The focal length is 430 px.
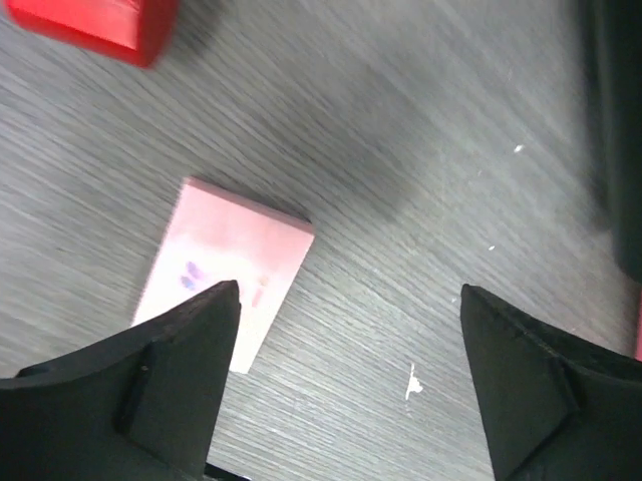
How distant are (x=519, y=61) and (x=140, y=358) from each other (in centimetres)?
16.2

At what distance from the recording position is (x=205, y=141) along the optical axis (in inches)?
6.47

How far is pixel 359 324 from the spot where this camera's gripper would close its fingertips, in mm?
58

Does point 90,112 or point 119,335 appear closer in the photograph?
point 119,335

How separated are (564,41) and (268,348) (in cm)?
17.8

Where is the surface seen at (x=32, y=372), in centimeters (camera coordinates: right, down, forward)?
(-5.0, 2.3, 7.9)

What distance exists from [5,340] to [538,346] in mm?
206

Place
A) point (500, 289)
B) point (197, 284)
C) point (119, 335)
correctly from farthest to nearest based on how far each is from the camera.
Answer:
point (500, 289)
point (197, 284)
point (119, 335)

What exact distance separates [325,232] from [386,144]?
0.145 feet

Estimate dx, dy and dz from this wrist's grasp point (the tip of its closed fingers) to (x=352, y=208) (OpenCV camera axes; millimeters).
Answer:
(4, -32, 30)

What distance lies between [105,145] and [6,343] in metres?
0.10

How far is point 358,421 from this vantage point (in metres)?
0.23

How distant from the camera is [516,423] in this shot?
9.8cm

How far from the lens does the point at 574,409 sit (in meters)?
0.07

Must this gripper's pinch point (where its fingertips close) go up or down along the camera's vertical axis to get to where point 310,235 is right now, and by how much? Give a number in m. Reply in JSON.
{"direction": "up", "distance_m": 0.021}

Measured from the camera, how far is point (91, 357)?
8.8 cm

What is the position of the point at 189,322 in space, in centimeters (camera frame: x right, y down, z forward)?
(-3.3, 2.0, 11.1)

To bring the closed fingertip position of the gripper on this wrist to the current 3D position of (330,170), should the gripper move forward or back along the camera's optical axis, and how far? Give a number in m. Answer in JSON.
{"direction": "forward", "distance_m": 0.023}

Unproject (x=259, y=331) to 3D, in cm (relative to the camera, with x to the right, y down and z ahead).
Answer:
(-2.6, 3.9, 19.0)

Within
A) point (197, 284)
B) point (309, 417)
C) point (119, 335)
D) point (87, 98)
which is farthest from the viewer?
point (309, 417)

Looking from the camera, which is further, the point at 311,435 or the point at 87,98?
the point at 311,435

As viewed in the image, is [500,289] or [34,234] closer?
[34,234]

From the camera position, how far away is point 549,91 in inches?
6.53

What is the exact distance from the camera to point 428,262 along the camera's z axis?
192 mm

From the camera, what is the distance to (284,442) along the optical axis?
229 millimetres

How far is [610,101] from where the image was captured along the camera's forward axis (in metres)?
0.15

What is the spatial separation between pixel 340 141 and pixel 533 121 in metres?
0.08
